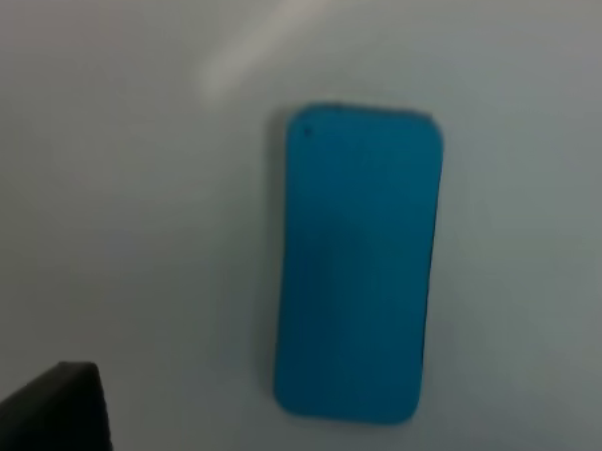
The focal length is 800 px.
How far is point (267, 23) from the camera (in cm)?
24.6
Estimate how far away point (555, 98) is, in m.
0.254
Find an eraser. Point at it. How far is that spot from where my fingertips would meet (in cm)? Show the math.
Where the fingertips would meet: pixel (439, 447), depth ≈ 12.0 cm
Eraser: pixel (359, 260), depth ≈ 25.2 cm
Forward = object depth - fingertip depth = 25.2 - 12.0 = 13.2 cm
Right of the fingertips ≈ -2.0 cm
Down from the fingertips ≈ -2.5 cm
Straight-line distance = √(forward² + right² + down²) = √(13.2² + (-2.0)² + (-2.5)²) = 13.6 cm
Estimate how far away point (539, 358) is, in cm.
27.5
